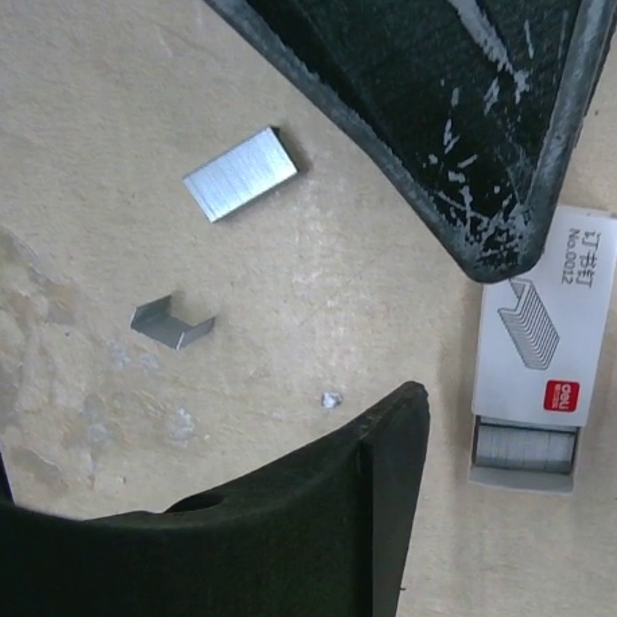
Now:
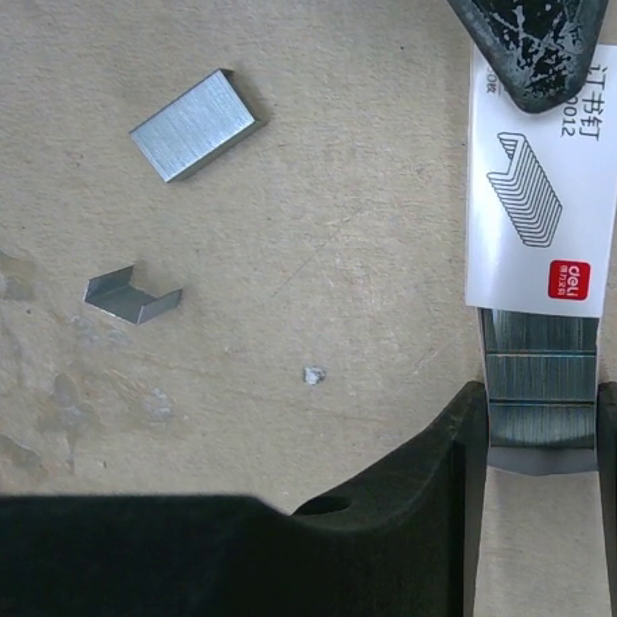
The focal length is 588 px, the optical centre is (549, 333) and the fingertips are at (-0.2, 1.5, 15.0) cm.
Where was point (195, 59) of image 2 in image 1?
[246, 115]
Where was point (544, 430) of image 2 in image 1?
[527, 452]
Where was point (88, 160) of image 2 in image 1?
[139, 200]
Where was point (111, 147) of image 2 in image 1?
[161, 189]
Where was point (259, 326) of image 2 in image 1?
[284, 353]
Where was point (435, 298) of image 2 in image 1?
[448, 332]
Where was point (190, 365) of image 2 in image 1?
[216, 388]
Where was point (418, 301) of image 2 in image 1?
[432, 334]
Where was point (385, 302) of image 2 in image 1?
[402, 334]
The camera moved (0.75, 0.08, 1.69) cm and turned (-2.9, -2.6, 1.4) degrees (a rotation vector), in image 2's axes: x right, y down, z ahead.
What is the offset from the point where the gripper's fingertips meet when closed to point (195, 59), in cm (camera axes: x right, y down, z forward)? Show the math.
In image 1: (246, 115)
Lens distortion: small
Corrected for the turn = (246, 115) rotated by (2.9, 2.6, -1.4) degrees = (268, 93)
Shift in x = 268 - 195 = 73 px
Pixels from centre = 268 - 549 = -281 px
Depth = (focal length * move right - pixels from centre * move ahead) / shift = (588 * 0.75 - (-281) * 1.69) / 73 = (441 - (-474.89)) / 73 = 915.89 / 73 = 12.5 cm
Right of the camera = (x - centre x) * depth / focal length = (195 - 549) * 12.5 / 588 = -7.5 cm
Down from the camera = (y - centre y) * depth / focal length = (59 - 333) * 12.5 / 588 = -5.8 cm
From the fingertips = (right, down, depth) - fingertips = (-7.5, -5.8, 12.5) - (-0.2, 1.5, 15.0) = (-7.3, -7.3, -2.5) cm
If I closed now, would that point be between the fingertips? no
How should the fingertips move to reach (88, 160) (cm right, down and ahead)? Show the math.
In image 1: (139, 200)
Lens distortion: small
Corrected for the turn = (139, 200) rotated by (2.9, 2.6, -1.4) degrees = (169, 182)
Shift in x = 169 - 88 = 81 px
Pixels from centre = 169 - 549 = -380 px
Depth = (focal length * move right - pixels from centre * move ahead) / shift = (588 * 0.75 - (-380) * 1.69) / 81 = (441 - (-642.2)) / 81 = 1083.2 / 81 = 13.4 cm
Right of the camera ≈ -10.7 cm
Down from the camera ≈ -4.0 cm
From the fingertips = (right, down, depth) - fingertips = (-10.7, -4.0, 13.4) - (-0.2, 1.5, 15.0) = (-10.5, -5.5, -1.6) cm
If I closed now, would that point be between the fingertips? no
